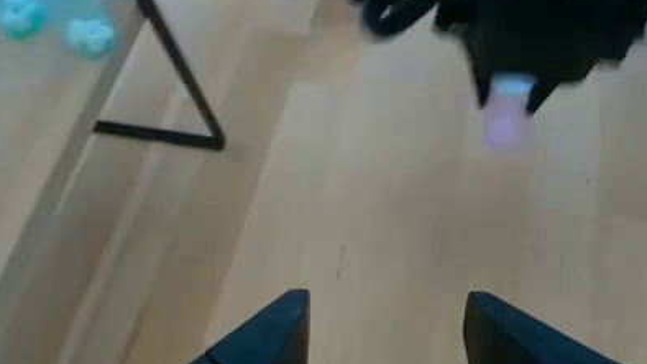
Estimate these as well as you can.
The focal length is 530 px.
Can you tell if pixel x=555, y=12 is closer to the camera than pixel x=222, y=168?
yes
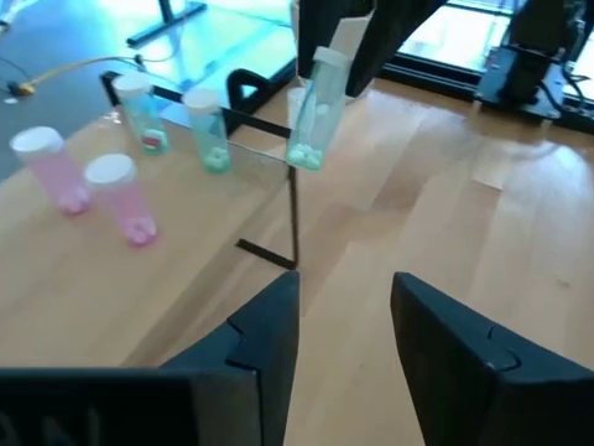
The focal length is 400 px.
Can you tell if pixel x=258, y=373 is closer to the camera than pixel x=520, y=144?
yes
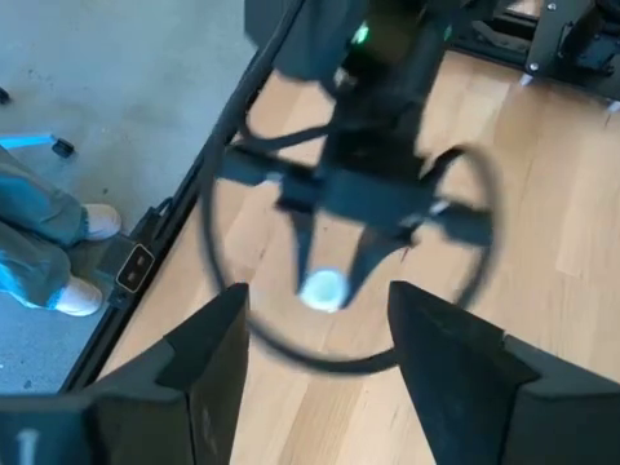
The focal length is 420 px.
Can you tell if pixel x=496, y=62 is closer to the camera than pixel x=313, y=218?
no
